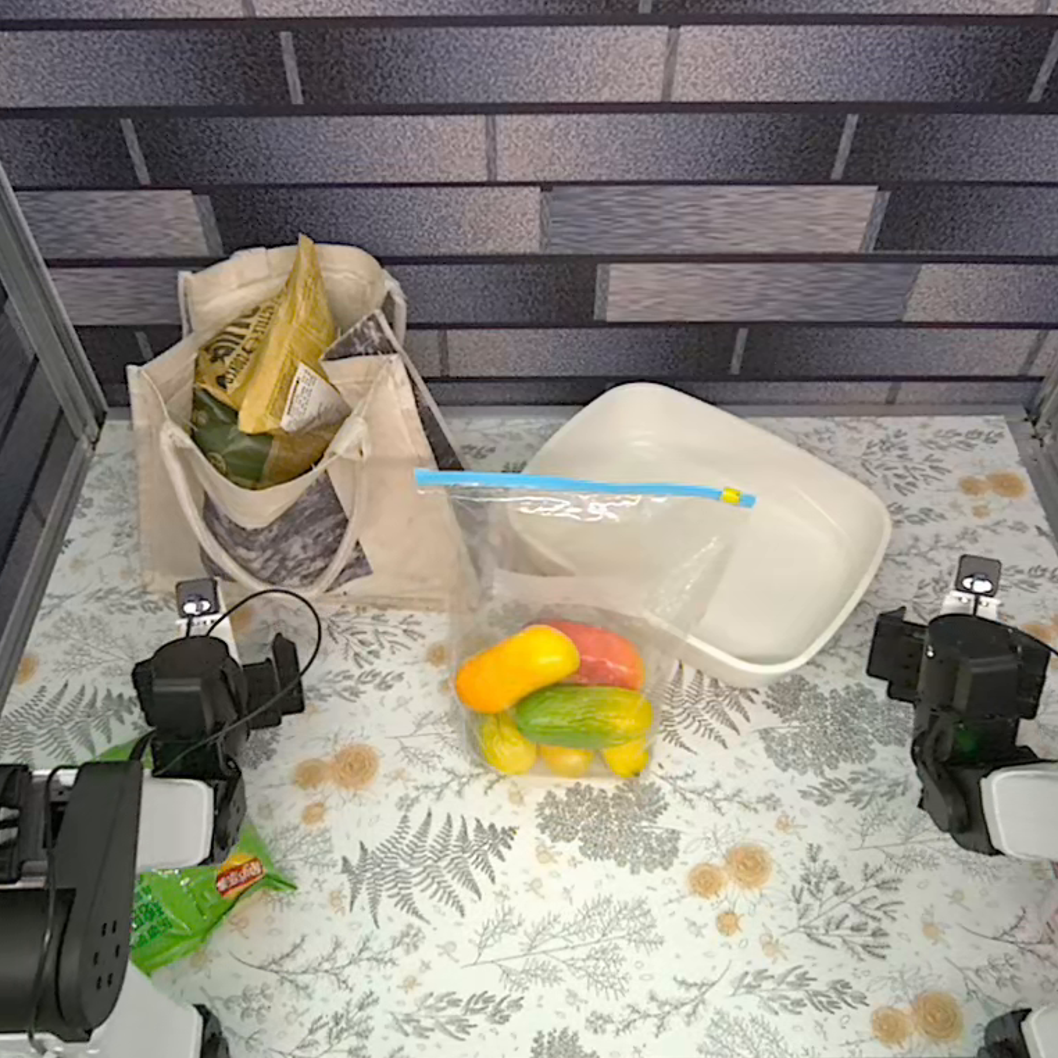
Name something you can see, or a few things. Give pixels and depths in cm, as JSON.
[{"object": "red mango", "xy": [604, 656], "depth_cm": 90.3}, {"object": "green mango near tote", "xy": [508, 744], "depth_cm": 90.8}, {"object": "orange mango at back", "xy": [538, 656], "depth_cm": 87.3}, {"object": "clear zip-top bag", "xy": [557, 607], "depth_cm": 106.7}, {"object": "green mango at right", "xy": [586, 717], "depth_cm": 87.3}, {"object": "yellow snack packet in tote", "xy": [271, 358], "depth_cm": 92.5}]
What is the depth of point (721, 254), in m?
1.105
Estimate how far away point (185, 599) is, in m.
0.832
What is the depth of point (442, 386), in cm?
125.6
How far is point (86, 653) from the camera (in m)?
1.023
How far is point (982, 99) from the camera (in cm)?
97.2
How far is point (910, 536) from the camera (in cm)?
112.2
